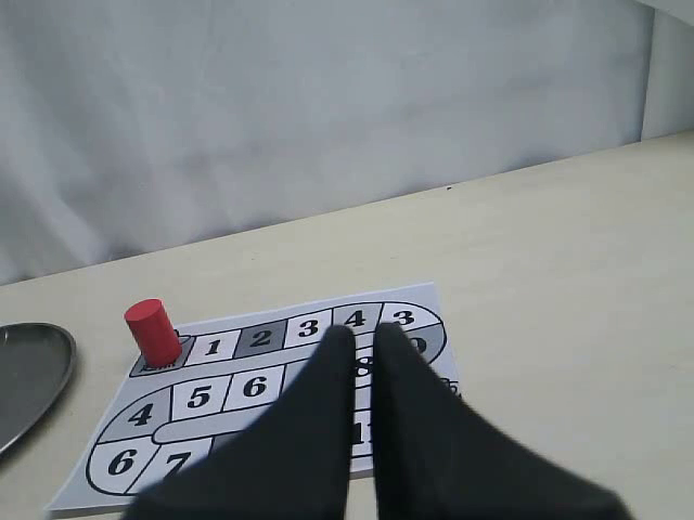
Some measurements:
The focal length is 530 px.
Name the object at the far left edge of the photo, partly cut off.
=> It is a dark grey, round metallic plate or tray.
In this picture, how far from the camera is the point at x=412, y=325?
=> The estimated depth of the point at x=412, y=325 from the camera is 47.2 centimetres.
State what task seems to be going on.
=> Moving a cylinder on a numbered mat
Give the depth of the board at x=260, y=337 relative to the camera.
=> The board at x=260, y=337 sits 50.7 centimetres from the camera.
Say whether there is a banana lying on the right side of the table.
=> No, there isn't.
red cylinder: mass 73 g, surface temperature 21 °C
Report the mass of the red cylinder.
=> The red cylinder has a mass of 73 g.
